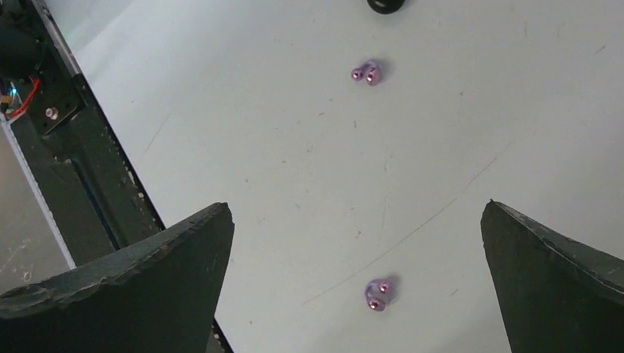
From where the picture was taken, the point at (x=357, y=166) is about 0.428 m away.
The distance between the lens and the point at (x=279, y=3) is 0.460 m.
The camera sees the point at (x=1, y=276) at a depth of 0.576 m.
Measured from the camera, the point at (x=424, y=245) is 0.404 m away.
